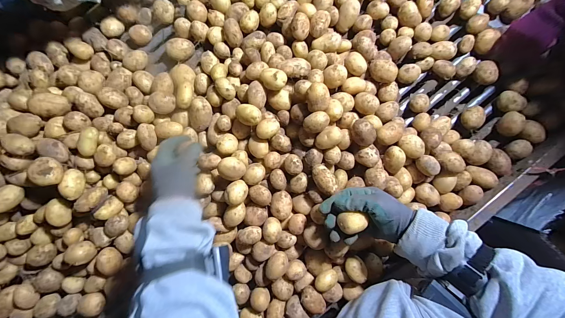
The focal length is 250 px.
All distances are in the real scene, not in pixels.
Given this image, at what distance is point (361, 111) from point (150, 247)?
43.6 cm

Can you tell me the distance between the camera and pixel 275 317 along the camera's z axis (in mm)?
493

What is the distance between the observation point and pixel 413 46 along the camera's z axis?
0.557 m

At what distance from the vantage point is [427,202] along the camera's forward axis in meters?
0.513

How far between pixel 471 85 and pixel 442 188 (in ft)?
0.795

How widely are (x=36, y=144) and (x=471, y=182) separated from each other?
2.814ft

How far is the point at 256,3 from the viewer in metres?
0.573

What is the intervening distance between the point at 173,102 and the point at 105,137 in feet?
0.514

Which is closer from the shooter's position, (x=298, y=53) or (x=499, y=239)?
(x=298, y=53)

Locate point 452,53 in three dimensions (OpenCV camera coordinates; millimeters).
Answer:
(356, -222, 530)

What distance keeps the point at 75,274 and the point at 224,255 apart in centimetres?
37.6

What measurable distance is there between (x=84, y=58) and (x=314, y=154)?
0.546 meters

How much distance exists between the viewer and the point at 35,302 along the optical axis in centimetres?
53.9

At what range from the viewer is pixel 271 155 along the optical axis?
0.501m

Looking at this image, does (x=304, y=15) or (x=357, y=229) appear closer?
(x=357, y=229)

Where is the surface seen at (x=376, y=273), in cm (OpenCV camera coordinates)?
(18.5, 22.7, 49.9)

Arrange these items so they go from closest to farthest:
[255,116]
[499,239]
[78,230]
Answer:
[255,116], [78,230], [499,239]

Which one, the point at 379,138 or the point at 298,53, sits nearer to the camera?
the point at 379,138

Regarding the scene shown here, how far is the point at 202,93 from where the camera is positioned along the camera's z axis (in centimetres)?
55.6

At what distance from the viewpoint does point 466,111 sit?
1.772 ft

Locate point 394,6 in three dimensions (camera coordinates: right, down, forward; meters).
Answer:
(0.248, -0.337, 0.558)

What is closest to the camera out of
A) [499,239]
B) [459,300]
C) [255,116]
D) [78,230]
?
[459,300]

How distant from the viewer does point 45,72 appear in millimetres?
537
